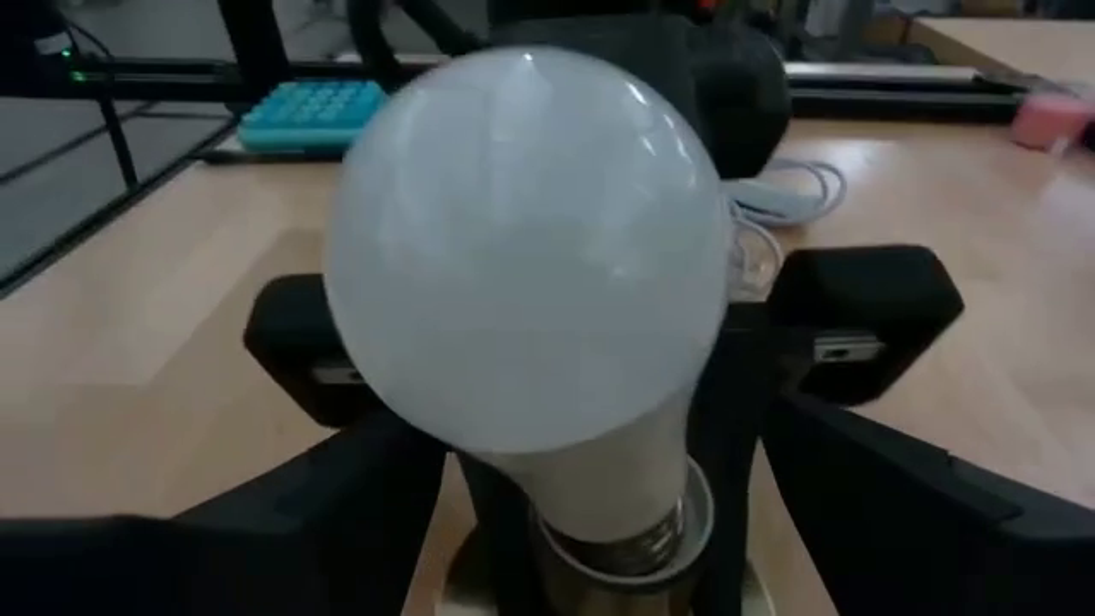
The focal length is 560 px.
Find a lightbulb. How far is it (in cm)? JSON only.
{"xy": [531, 233], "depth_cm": 5.8}
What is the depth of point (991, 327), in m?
0.279
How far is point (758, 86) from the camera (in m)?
0.113
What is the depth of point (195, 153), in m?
0.441
